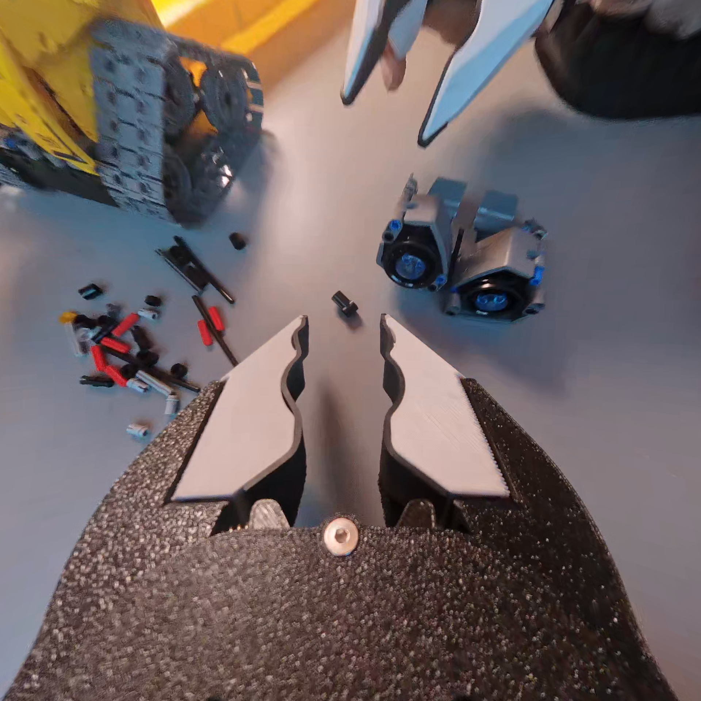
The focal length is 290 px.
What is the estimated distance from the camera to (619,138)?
0.742ft

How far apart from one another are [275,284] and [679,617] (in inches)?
10.20

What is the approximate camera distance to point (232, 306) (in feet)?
0.598

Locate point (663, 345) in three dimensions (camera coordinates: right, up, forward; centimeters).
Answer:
(18.4, 0.3, 17.2)

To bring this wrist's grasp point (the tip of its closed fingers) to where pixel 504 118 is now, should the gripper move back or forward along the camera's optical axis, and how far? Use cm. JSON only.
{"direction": "forward", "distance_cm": 8.1}

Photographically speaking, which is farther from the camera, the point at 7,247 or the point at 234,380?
the point at 7,247

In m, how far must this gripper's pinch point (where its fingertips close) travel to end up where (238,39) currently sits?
0.269

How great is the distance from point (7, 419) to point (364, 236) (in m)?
0.230

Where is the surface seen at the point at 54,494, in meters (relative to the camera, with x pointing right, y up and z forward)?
(-0.149, -0.073, 0.148)

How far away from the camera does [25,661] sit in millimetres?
128

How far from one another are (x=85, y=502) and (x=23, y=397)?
0.236 feet

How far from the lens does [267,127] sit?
0.231 meters

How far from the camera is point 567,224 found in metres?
0.201

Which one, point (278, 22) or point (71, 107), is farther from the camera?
point (278, 22)

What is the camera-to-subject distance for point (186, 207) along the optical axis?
0.651ft

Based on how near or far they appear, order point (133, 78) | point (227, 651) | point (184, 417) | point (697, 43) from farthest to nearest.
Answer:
1. point (697, 43)
2. point (133, 78)
3. point (184, 417)
4. point (227, 651)

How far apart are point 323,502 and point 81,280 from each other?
202 millimetres

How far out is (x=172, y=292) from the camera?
18.5 cm

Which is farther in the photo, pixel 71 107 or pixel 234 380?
pixel 71 107

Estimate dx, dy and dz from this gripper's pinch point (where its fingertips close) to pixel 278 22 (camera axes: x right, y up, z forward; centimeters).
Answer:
(-6.4, 27.7, 10.9)

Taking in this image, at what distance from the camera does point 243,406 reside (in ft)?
0.277

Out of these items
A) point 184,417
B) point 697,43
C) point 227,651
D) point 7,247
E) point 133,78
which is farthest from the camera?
point 697,43

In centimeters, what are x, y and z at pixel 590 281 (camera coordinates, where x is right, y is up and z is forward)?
(15.3, 4.4, 18.7)

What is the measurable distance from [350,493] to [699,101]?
1.242 ft

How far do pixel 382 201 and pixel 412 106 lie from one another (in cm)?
10.1

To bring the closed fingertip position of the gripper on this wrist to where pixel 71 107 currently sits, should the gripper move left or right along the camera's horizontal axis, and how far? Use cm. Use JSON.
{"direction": "left", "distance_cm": 13.8}

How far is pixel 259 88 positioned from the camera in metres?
0.214
